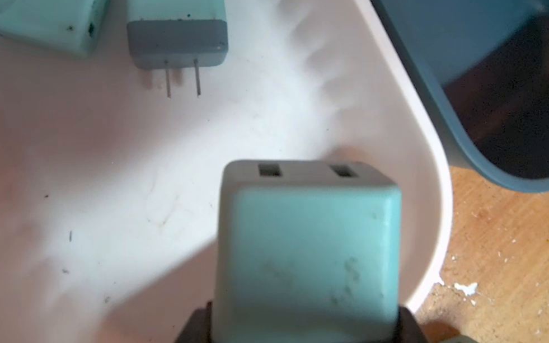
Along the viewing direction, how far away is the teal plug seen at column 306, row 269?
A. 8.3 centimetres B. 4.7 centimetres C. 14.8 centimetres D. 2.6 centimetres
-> A
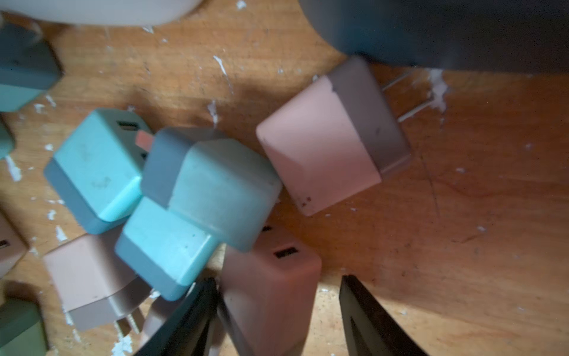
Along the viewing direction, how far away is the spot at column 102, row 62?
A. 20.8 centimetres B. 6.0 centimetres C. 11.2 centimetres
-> C
